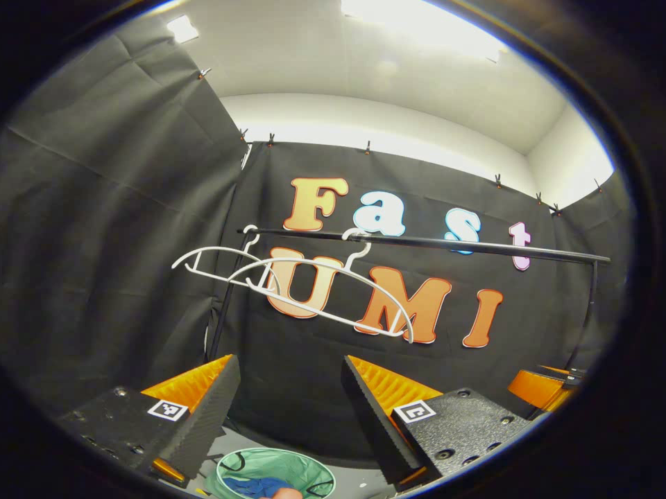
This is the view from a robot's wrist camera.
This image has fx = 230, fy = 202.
Operator: How far is pixel (316, 202) from where the picture was taken? [m] No need to be exact.
Robot: Around 1.00m.
Operator: In this picture, how far from the camera is pixel (235, 93)? [m] No need to be exact.
Robot: Around 1.77m.
Operator: Which sits in front relative to the camera, pixel (291, 93) or pixel (134, 234)?
Robot: Pixel (134, 234).
Operator: Which is closer to where the photo was taken from, pixel (446, 118) or pixel (137, 325)?
Robot: Pixel (137, 325).
